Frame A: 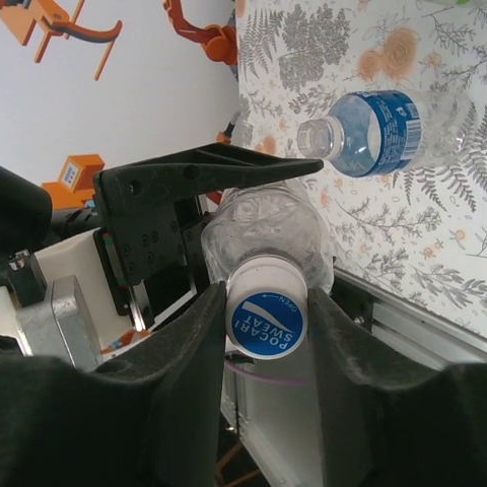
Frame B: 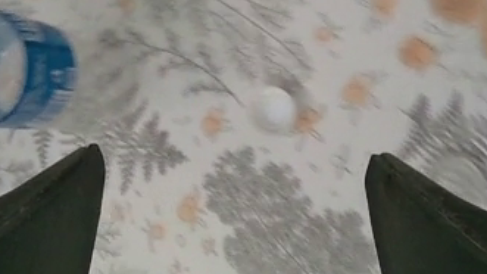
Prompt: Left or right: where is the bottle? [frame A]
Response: right

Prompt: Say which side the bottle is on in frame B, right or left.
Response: left

